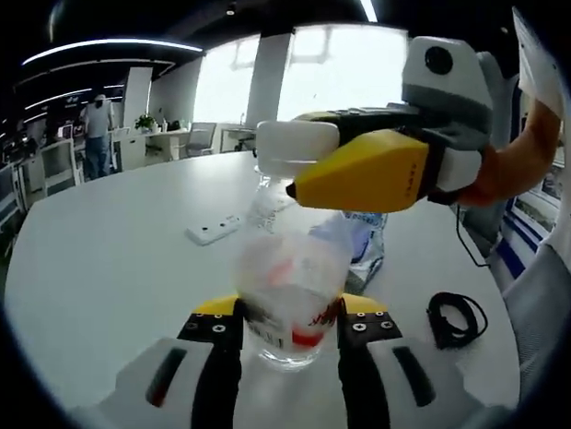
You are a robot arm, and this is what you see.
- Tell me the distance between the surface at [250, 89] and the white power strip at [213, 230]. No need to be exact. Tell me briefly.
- 3202 mm or so.
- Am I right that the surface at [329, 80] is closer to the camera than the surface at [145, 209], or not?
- Nope
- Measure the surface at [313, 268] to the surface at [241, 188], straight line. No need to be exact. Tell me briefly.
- Looks like 449 mm.
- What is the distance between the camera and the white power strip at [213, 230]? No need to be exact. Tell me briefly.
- About 304 mm from the camera.
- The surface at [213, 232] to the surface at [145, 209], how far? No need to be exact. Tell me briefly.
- roughly 180 mm
